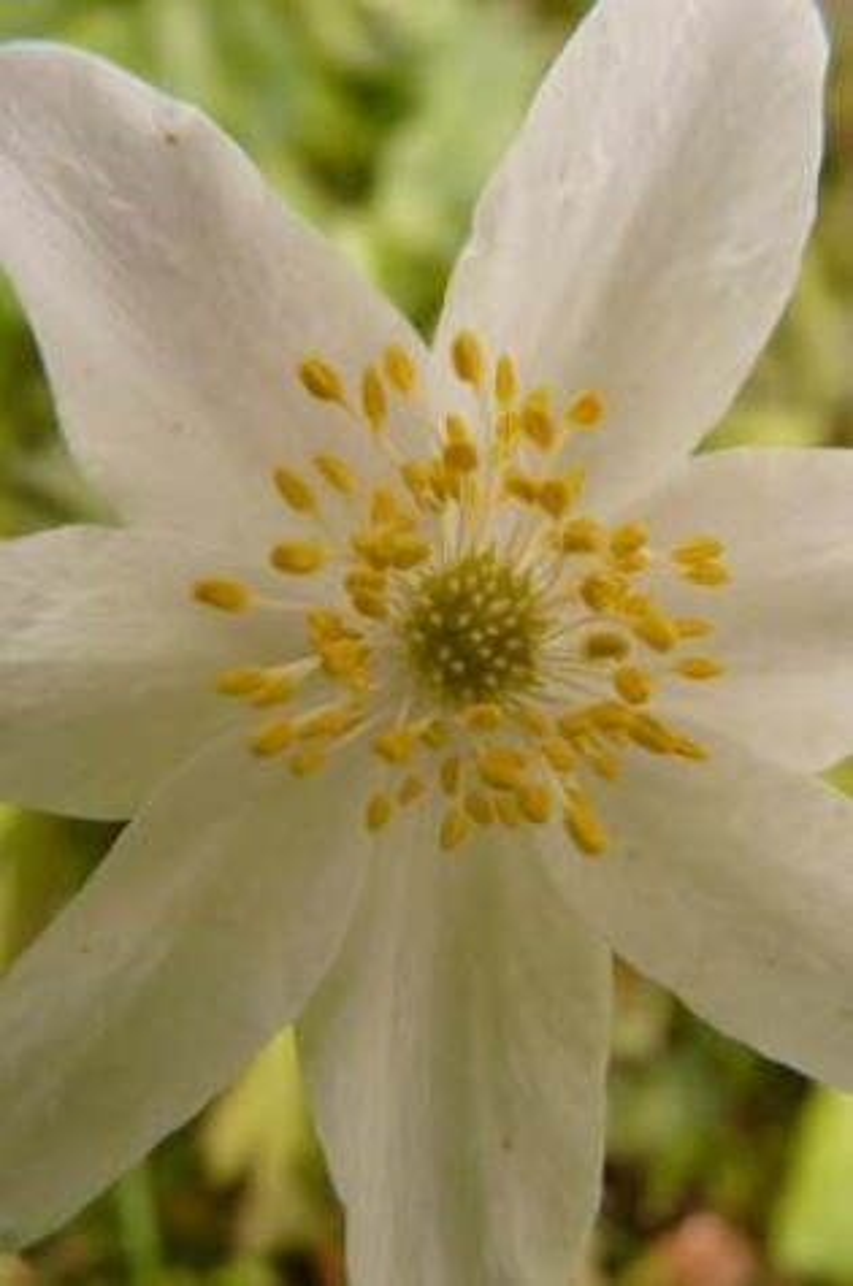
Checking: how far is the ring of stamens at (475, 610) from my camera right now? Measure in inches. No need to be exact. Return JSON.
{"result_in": 3}

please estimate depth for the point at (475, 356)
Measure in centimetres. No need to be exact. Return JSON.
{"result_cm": 9}

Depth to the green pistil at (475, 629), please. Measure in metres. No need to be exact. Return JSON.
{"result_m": 0.09}

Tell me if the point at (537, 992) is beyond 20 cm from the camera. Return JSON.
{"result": false}

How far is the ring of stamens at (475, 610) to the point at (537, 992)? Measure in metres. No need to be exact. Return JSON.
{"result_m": 0.01}

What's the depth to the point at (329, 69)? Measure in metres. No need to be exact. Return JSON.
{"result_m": 0.13}

